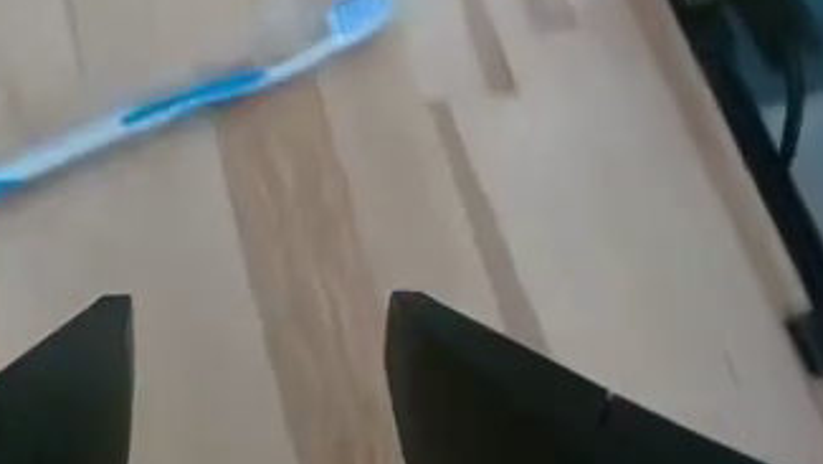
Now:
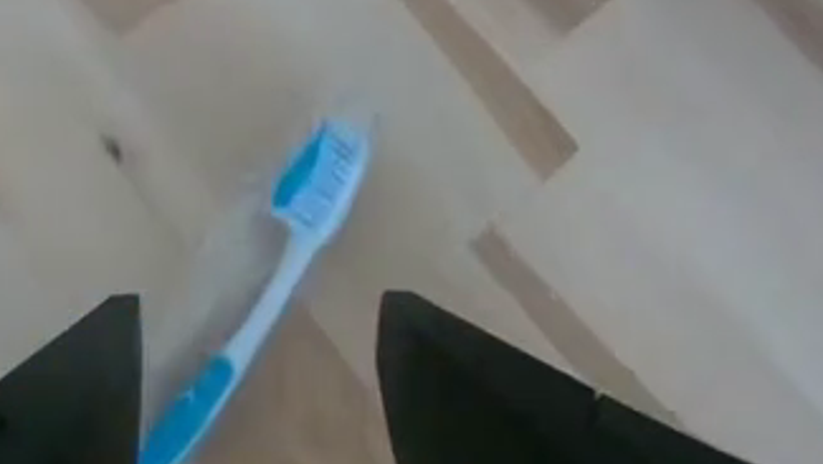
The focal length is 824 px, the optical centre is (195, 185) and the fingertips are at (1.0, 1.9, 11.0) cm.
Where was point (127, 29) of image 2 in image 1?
out of view
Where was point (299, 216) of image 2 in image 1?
[340, 24]
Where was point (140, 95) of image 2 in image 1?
out of view
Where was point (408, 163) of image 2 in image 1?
[411, 39]
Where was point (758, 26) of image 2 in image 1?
[658, 90]
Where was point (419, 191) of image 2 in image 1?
[410, 56]
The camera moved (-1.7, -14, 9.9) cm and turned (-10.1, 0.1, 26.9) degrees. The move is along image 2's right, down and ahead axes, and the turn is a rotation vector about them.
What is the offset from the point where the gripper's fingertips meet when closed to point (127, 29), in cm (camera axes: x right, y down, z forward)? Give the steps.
Match in image 1: out of view, so can't triangulate
Estimated depth ≈ 21.8 cm
Right of the camera = (x − centre x) × depth ÷ focal length = (127 − 195) × 21.8 ÷ 824 = -1.8 cm
Down from the camera = (y − centre y) × depth ÷ focal length = (29 − 185) × 21.8 ÷ 824 = -4.1 cm
Offset = (right, down, depth) − fingertips = (-1.8, -4.1, 21.8) − (1.0, 1.9, 11.0) = (-2.8, -6.0, 10.8) cm
Between the fingers? no
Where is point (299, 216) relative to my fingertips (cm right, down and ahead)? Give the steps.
Match in image 1: (340, 24)
Lens distortion: small
Without the rotation = (340, 24) rotated by (10.1, -0.1, -26.9) degrees = (218, -181)
Disparity in y = -181 − 216 = -397 px
Pixels from centre = -181 − 185 = -366 px
Depth = (focal length × move down − pixels from centre × move ahead) ÷ disparity = (824 × (-14) − (-366) × 9.9) ÷ (-397) = (-11536 − (-3623.4)) ÷ (-397) = -7912.6 ÷ (-397) = 19.9 cm
Right of the camera = (x − centre x) × depth ÷ focal length = (299 − 195) × 19.9 ÷ 824 = 2.5 cm
Down from the camera = (y − centre y) × depth ÷ focal length = (216 − 185) × 19.9 ÷ 824 = 0.7 cm
Offset = (right, down, depth) − fingertips = (2.5, 0.7, 19.9) − (1.0, 1.9, 11.0) = (1.5, -1.2, 8.9) cm
Between the fingers? no
